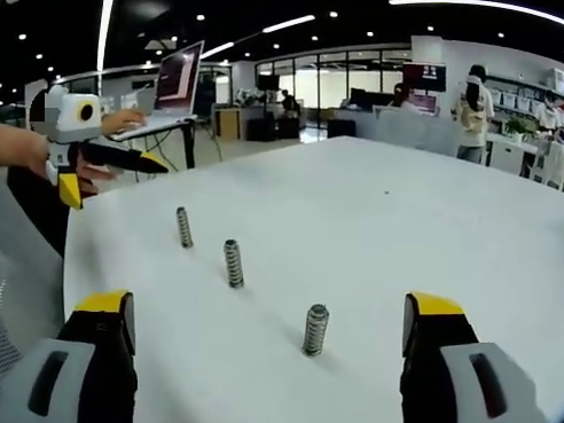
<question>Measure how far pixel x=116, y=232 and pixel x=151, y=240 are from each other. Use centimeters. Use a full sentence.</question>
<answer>A straight line from pixel x=116, y=232 to pixel x=151, y=240 would be 9 centimeters long.</answer>
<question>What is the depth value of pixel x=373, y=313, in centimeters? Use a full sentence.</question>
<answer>Along the camera's viewing axis, pixel x=373, y=313 is 22 centimeters out.</answer>
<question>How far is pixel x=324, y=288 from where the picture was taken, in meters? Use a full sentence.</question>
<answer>Pixel x=324, y=288 lies at roughly 0.26 meters from the camera.</answer>
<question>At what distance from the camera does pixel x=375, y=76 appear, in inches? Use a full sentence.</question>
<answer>The distance from the camera to pixel x=375, y=76 is 183 inches.</answer>
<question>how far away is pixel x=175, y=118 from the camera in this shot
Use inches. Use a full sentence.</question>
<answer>From the lens, pixel x=175, y=118 is about 27 inches away.</answer>
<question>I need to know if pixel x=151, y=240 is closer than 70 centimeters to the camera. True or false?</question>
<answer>true</answer>
